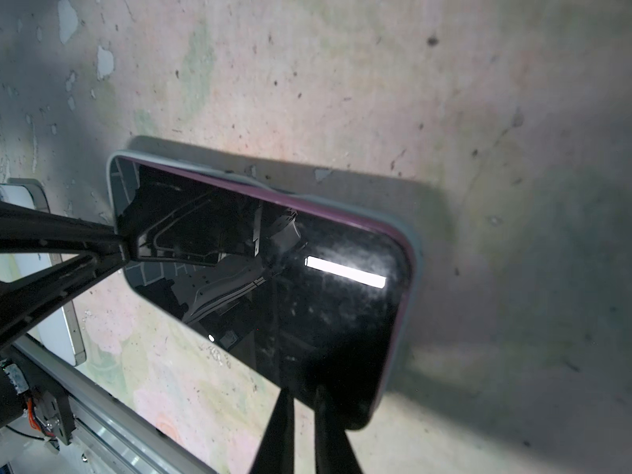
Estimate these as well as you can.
The phone located at (284, 287) lies roughly 37 mm from the fingertips.
